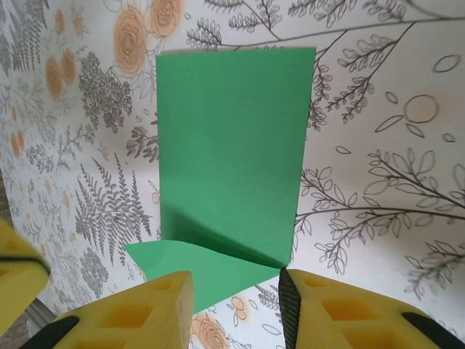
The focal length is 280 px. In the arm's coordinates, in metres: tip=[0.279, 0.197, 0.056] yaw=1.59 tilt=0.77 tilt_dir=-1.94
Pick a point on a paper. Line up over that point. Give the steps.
Paper: at (232, 145)
Going straight down, the gripper lands at: (302, 241)
Error right in the picture ≈ -0.038 m
Error up in the picture ≈ 0.041 m
Picture right, in the arm's axes = (cos(yaw), sin(yaw)) = (cos(1.59), sin(1.59)) = (-0.019, 1.000)
Picture up, in the arm's axes = (-sin(yaw), cos(yaw)) = (-1.000, -0.019)
Move = error right · picture right + error up · picture up = -0.038 · (-0.019, 1.000) + 0.041 · (-1.000, -0.019) = (-0.040, -0.039) m
Goal = tip + move = (0.279, 0.197) + (-0.040, -0.039) = (0.239, 0.158) m
Distance to move = √((-0.040)² + (-0.039)²) = 0.056 m
Lined up already (within 0.02 m)? 0.056 ≥ 0.02, so no
